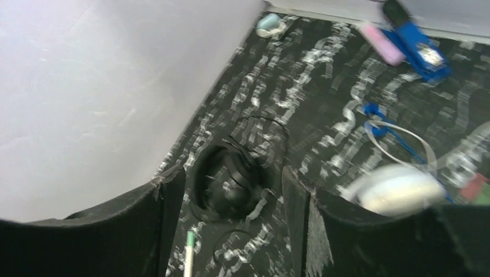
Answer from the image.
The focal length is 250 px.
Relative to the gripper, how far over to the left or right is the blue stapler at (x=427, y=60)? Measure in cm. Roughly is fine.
28 to the right
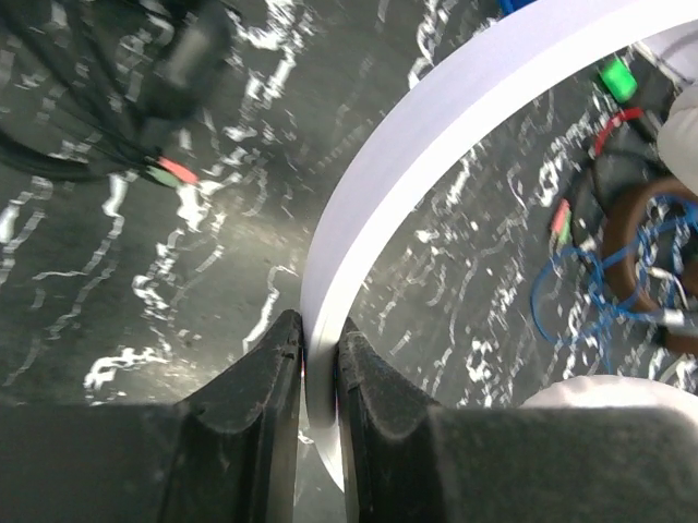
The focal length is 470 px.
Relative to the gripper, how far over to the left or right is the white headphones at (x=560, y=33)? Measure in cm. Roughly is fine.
4 to the right
